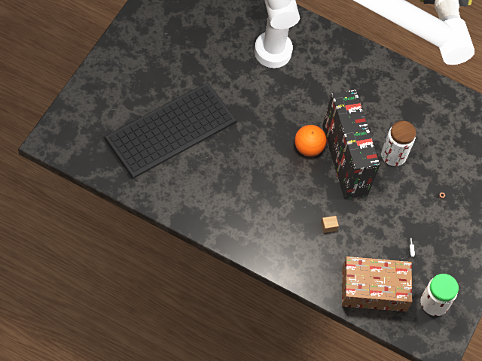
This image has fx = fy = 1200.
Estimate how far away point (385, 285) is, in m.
2.721
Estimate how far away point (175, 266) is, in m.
3.439
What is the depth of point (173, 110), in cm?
294.1
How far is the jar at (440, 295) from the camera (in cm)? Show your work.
Physical span ~ 6.7 cm
Opposite edges: (426, 286), (452, 302)
Span in the image = sqrt((452 - 426)**2 + (302 - 286)**2) = 31 px
Depth = focal length * physical span / span in the image = 1200 * 6.7 / 31 = 259.4 cm
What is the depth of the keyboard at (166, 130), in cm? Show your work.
Physical span ~ 29.7 cm
Opposite edges: (118, 157), (221, 101)
Span in the image = sqrt((221 - 118)**2 + (157 - 101)**2) = 117 px
Depth = focal length * physical span / span in the image = 1200 * 29.7 / 117 = 304.6 cm
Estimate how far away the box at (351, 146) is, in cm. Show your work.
Physical span ~ 25.8 cm
Opposite edges: (335, 92), (366, 194)
Span in the image = sqrt((366 - 335)**2 + (194 - 92)**2) = 107 px
Depth = focal length * physical span / span in the image = 1200 * 25.8 / 107 = 289.3 cm
